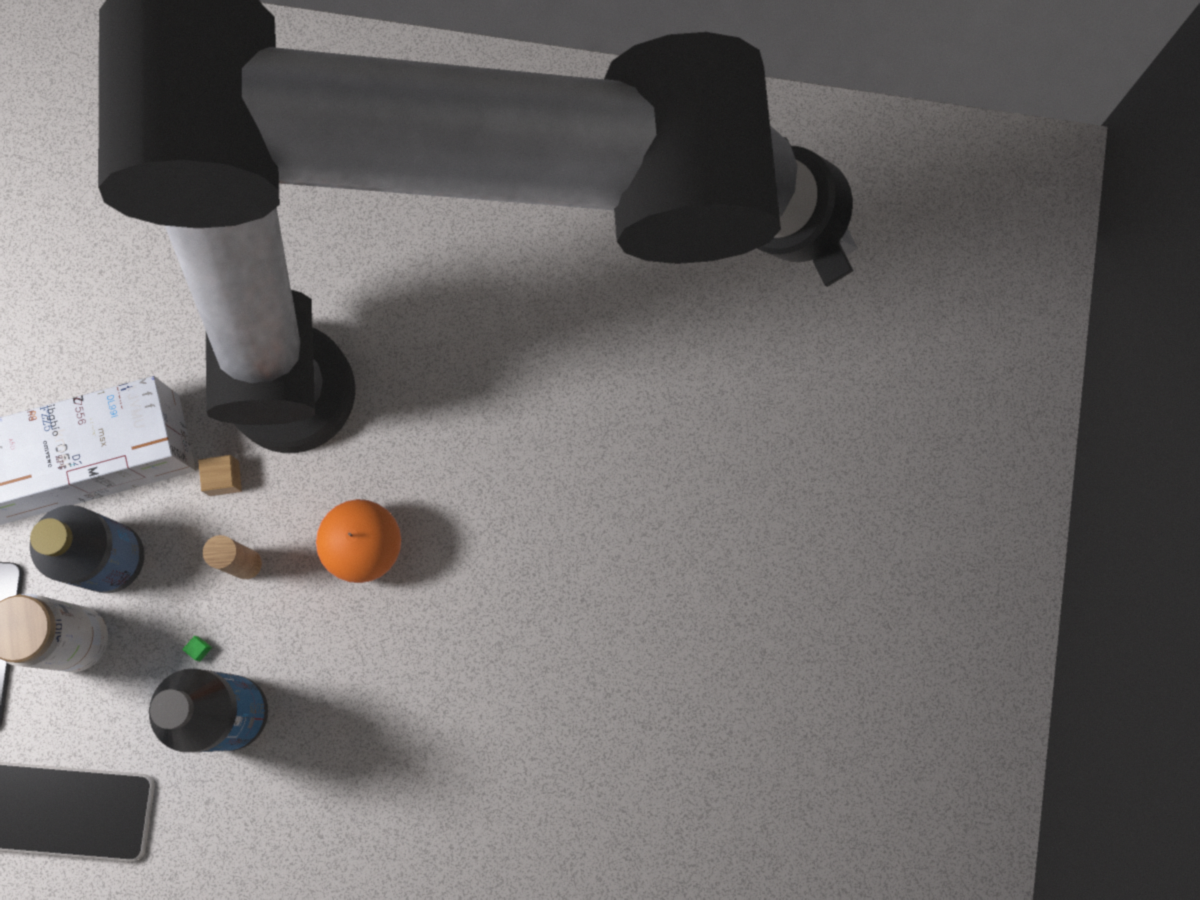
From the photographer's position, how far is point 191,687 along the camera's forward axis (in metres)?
1.10

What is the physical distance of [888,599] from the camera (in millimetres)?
1252

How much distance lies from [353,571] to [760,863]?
1.445 ft

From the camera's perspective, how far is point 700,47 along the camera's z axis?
73.3cm

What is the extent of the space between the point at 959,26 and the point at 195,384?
4.931 feet

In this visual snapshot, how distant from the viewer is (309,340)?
117.0cm

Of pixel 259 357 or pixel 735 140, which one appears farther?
pixel 259 357

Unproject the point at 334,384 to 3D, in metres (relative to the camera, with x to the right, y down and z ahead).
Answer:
(-0.244, -0.060, 1.262)

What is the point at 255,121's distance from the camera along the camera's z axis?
695 mm

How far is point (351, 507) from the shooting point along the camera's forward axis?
1.21 m

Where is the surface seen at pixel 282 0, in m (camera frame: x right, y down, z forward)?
(-0.526, -0.745, 2.273)

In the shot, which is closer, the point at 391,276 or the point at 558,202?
the point at 558,202

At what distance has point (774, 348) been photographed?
1.30 m

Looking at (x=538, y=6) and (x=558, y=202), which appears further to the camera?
(x=538, y=6)

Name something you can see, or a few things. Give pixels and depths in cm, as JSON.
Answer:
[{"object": "cylinder", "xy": [232, 557], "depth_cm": 117.6}, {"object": "cube", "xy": [197, 648], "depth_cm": 123.2}]

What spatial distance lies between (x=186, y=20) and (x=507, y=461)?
65.0 centimetres

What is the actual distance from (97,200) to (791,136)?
0.68 meters

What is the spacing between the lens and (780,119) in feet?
4.42
